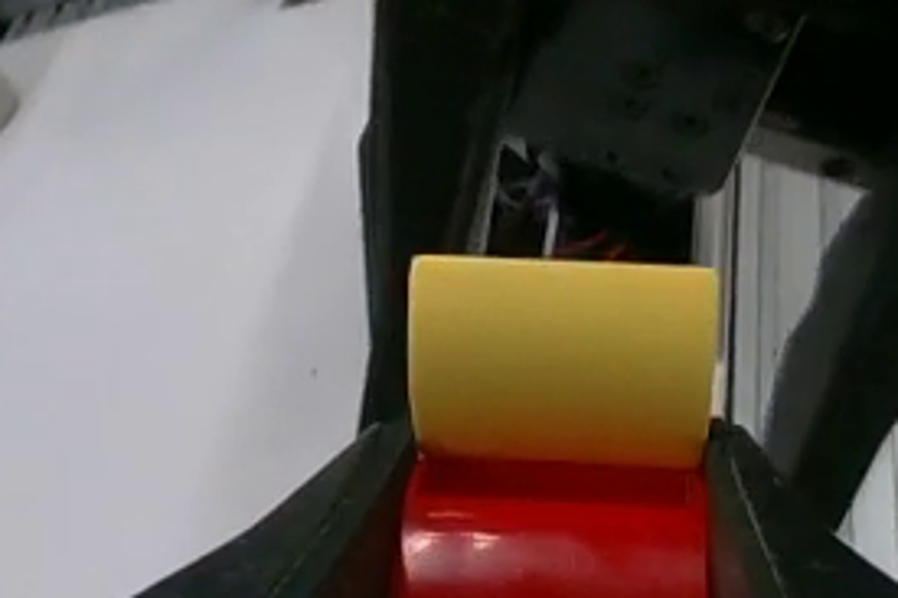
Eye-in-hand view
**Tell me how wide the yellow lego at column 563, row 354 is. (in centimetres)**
2.0 centimetres wide.

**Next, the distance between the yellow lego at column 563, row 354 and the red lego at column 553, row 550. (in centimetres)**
2.0 centimetres

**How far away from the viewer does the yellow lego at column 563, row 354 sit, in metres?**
That's 0.132 metres.

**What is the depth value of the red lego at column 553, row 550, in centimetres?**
About 12.8 centimetres from the camera.

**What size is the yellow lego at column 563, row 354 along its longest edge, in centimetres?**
I make the yellow lego at column 563, row 354 about 3.2 centimetres.

